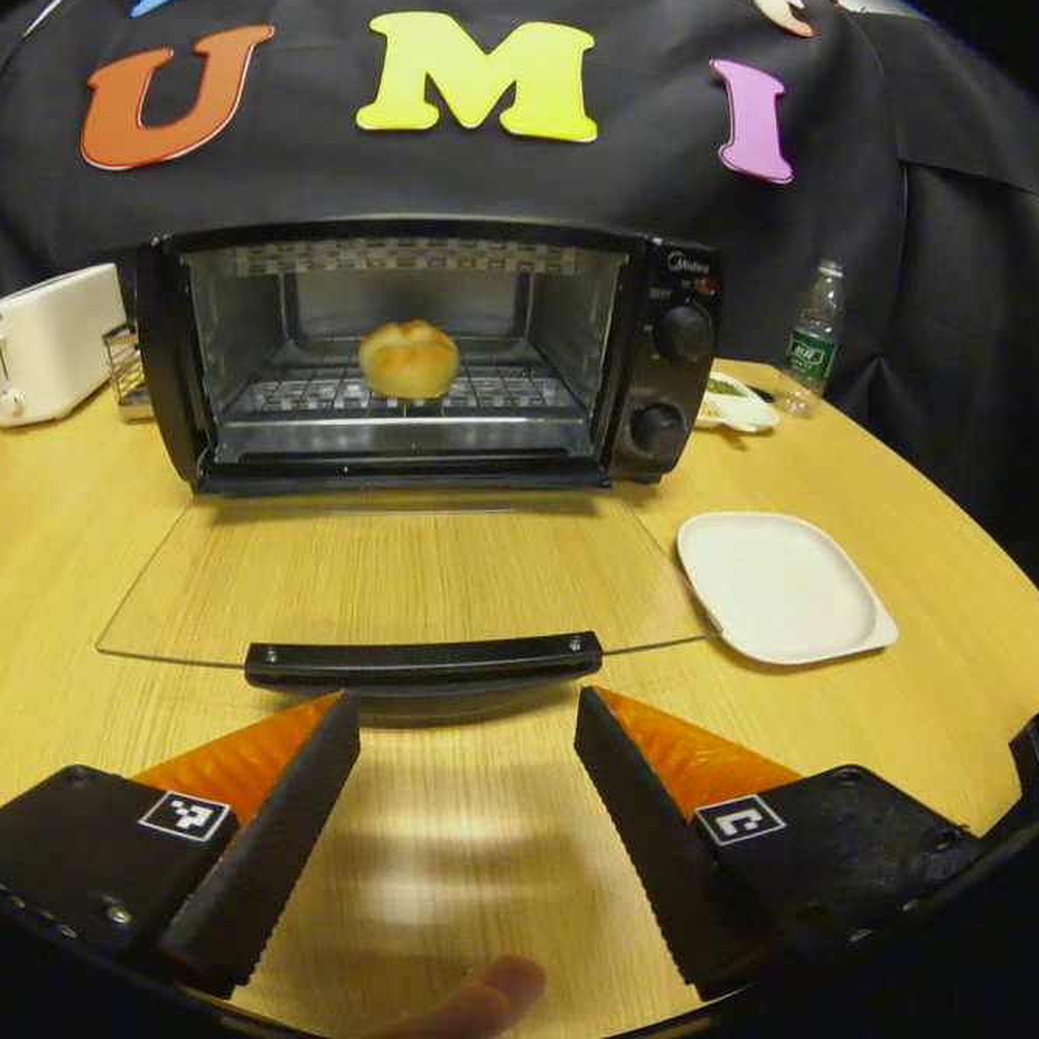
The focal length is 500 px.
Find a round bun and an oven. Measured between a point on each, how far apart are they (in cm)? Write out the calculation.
Round bun: at (405, 349), depth ≈ 29.8 cm
Oven: at (571, 305), depth ≈ 31.8 cm
Difference across the image ≈ 11.9 cm
Depth difference = 31.8 − 29.8 = 2.0 cm
Straight-line distance = √(difference across the image² + depth difference²) = √(11.9² + 2.0²) = 12.1 cm
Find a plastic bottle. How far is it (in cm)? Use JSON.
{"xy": [820, 321], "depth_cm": 40.4}
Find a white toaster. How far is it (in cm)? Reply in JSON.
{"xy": [67, 367], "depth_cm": 35.5}
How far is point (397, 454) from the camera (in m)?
0.29
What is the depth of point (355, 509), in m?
0.30
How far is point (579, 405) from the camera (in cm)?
31.6
